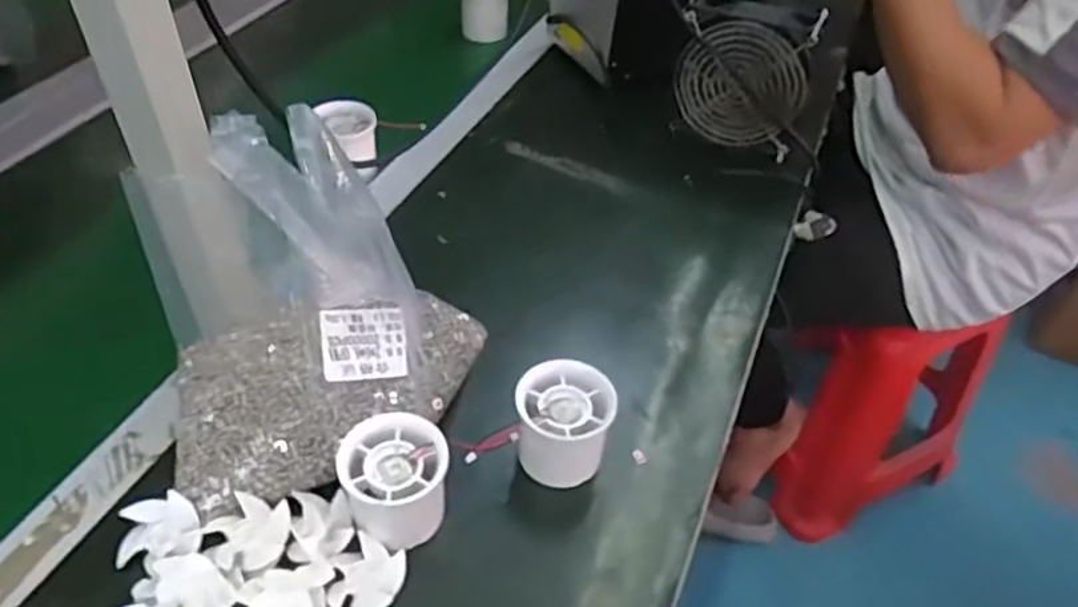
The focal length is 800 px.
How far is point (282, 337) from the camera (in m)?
0.369
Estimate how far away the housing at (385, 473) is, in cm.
44.1
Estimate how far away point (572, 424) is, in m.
0.448
